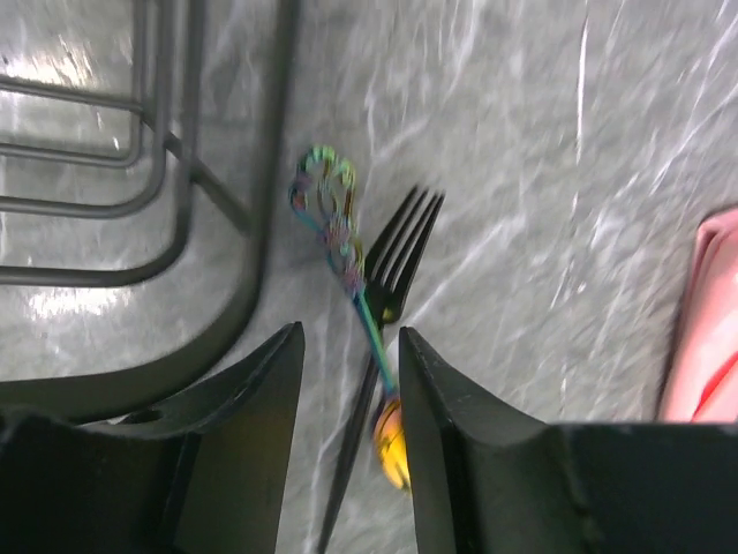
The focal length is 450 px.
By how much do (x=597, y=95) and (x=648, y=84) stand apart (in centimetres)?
3.4

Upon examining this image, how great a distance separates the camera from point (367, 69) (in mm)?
171

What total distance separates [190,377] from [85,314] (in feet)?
0.149

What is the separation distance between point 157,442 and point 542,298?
0.241 m

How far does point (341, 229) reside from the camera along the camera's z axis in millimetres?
166

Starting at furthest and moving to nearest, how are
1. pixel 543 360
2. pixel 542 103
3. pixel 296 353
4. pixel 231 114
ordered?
pixel 543 360 → pixel 542 103 → pixel 231 114 → pixel 296 353

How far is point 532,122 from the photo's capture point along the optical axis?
20.9 centimetres

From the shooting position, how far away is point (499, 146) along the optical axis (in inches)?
8.13

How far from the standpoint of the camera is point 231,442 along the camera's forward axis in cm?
7.3

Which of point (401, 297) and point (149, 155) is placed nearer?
point (149, 155)

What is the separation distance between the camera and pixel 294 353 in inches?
5.11

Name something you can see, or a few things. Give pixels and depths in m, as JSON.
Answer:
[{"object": "fork", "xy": [401, 249], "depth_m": 0.205}, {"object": "spoon", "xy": [390, 438], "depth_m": 0.235}]

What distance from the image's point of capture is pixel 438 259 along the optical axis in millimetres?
217

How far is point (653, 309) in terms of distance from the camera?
30.2 centimetres

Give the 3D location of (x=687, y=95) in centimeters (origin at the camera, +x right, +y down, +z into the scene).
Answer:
(17.3, -10.0, 24.1)

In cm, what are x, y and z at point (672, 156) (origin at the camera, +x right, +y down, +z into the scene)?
(17.4, -7.0, 25.4)

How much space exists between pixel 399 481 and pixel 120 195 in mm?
192

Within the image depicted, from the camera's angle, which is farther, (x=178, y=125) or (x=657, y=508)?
(x=178, y=125)
